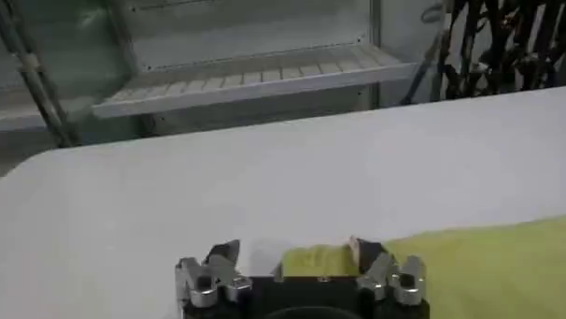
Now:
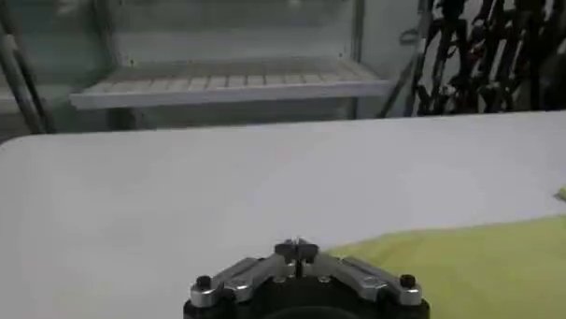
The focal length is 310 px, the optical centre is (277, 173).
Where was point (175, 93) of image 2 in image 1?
[191, 95]
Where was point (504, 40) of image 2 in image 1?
[543, 5]
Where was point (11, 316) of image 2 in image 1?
out of view
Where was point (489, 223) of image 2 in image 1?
[541, 218]
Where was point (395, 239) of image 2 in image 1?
[429, 244]
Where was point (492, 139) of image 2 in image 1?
[536, 119]
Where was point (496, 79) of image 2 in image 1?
[534, 51]
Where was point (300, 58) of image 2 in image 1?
[316, 48]
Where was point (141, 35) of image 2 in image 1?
[156, 40]
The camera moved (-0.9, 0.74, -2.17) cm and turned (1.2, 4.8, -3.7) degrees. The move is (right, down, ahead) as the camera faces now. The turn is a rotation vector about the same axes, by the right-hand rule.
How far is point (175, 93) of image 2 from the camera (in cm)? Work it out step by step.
Match in image 1: (191, 95)
Lens distortion: small
Without the rotation = (191, 95) rotated by (-1.2, -4.8, 3.7) degrees = (168, 94)
Shift in x = 168 - 175 = -7 px, too small to triangulate
Estimated depth: about 84.6 cm
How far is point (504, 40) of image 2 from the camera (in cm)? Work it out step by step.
Match in image 1: (543, 5)
Lens distortion: small
Without the rotation = (543, 5) rotated by (-1.2, -4.8, 3.7) degrees = (508, 39)
Shift in x = 508 - 504 = 4 px, too small to triangulate
Estimated depth: about 106.1 cm
